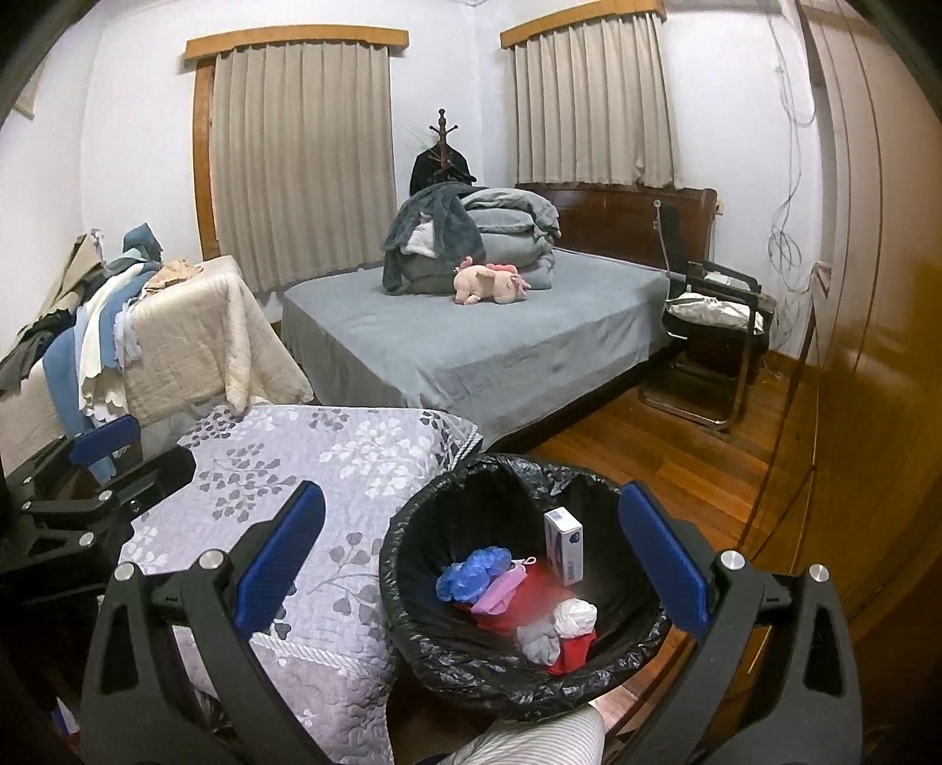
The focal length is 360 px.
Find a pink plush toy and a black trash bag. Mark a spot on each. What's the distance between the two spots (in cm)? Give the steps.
Pink plush toy: pixel (476, 282), depth ≈ 141.3 cm
Black trash bag: pixel (495, 500), depth ≈ 48.6 cm
Offset in the image plane ≈ 57.4 cm
Depth offset = 141.3 - 48.6 = 92.7 cm
Straight-line distance = √(offset in the image plane² + depth offset²) = √(57.4² + 92.7²) = 109.0 cm
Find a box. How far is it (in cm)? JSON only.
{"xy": [564, 532], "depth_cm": 41.7}
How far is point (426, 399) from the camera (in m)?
0.917
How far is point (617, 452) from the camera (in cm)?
127.8
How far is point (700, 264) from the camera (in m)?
1.492
